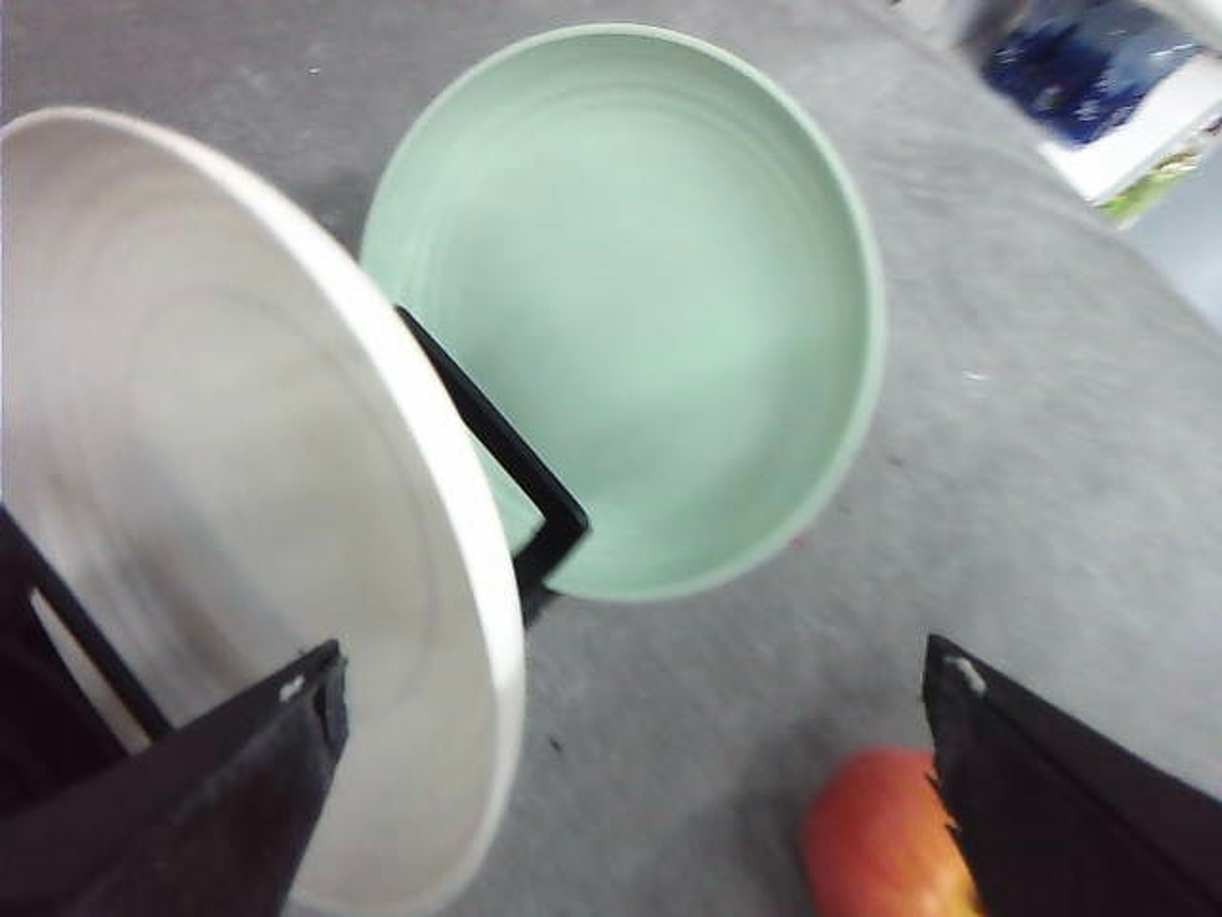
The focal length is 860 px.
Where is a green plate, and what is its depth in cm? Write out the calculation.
Location: (613, 218)
Endpoints: (506, 51), (790, 535)
Span in pixels = sqrt((790 - 506)^2 + (535 - 51)^2) = 561 px
True span ≈ 19.9 cm
Depth = focal length * true span / span in pixels = 860 * 19.9 / 561 = 30.5 cm
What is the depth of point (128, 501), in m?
0.27
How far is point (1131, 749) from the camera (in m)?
0.45
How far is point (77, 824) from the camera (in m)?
0.08
